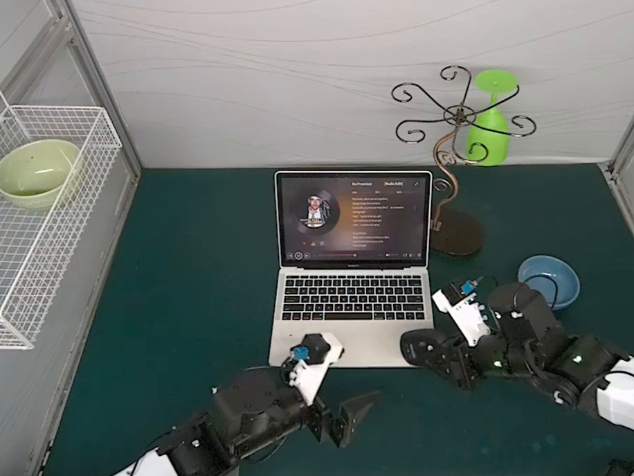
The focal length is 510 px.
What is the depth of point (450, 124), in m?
0.876
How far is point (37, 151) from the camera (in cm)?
72.9
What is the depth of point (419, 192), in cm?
99.4
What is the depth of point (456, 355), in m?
0.696
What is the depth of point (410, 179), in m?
0.982
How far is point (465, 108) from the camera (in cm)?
88.5
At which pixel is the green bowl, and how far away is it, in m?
(32, 175), 0.749 m
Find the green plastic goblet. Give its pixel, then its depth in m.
(486, 138), 0.980 m
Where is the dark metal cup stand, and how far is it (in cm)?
(456, 234), 110.6 cm
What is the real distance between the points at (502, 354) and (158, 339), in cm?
62.4
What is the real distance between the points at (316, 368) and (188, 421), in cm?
17.2
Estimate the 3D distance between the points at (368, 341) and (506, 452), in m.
0.303
